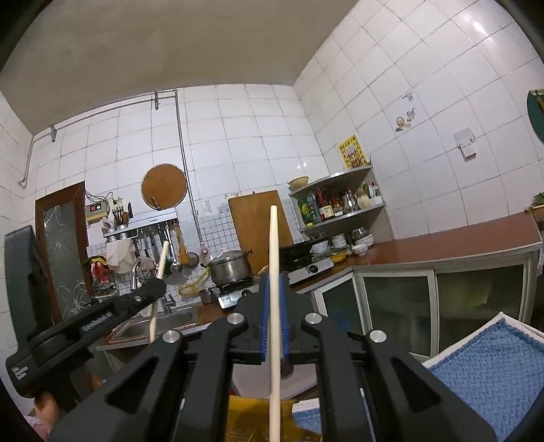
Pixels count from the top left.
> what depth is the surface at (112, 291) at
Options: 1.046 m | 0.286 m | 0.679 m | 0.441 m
1.046 m
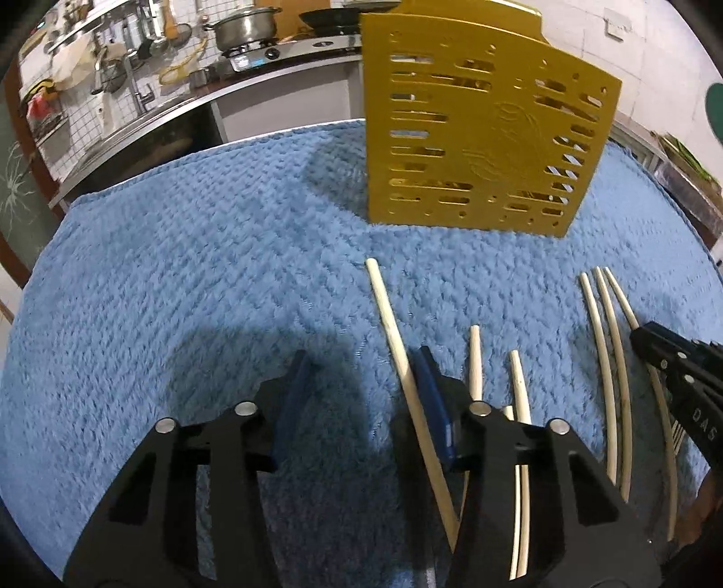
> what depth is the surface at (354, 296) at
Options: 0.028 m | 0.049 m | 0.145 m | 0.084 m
0.145 m
